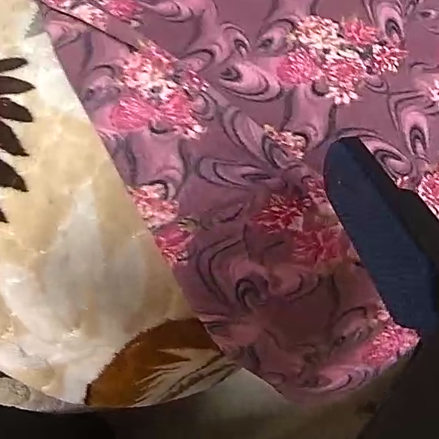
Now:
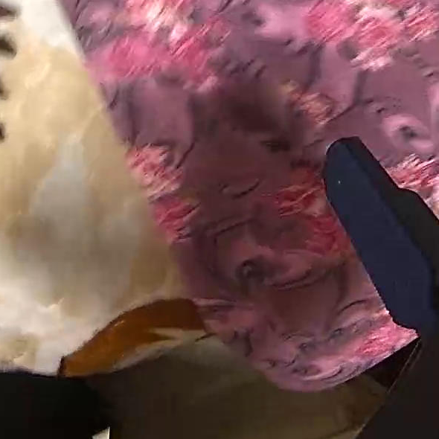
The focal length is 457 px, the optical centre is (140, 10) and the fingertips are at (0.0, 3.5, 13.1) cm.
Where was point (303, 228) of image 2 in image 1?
[289, 244]
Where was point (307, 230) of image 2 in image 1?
[293, 245]
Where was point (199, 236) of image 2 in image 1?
[197, 258]
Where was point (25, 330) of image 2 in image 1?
[51, 358]
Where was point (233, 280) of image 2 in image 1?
[232, 297]
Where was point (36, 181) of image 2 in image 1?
[55, 224]
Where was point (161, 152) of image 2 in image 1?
[157, 189]
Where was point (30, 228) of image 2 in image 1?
[51, 263]
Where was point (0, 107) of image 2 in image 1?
[22, 165]
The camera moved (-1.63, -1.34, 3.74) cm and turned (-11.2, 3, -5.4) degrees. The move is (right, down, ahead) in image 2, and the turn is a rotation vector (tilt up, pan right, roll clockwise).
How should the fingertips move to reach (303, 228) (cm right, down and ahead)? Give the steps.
Same point in image 1: (289, 244)
Lens distortion: too large to triangulate
Depth: about 15.9 cm
Right of the camera: about 6.5 cm
Down from the camera: about 8.7 cm
From the fingertips = (right, down, depth) - fingertips = (6.5, 8.7, 15.9) - (0.0, 3.5, 13.1) = (6.5, 5.2, 2.8) cm
Between the fingers? no
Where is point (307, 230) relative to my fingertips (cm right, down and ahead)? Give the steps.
Same point in image 1: (293, 245)
Lens distortion: too large to triangulate
Depth: about 15.9 cm
Right of the camera: about 6.7 cm
Down from the camera: about 8.8 cm
From the fingertips = (right, down, depth) - fingertips = (6.7, 8.8, 15.9) - (0.0, 3.5, 13.1) = (6.7, 5.3, 2.8) cm
Between the fingers? no
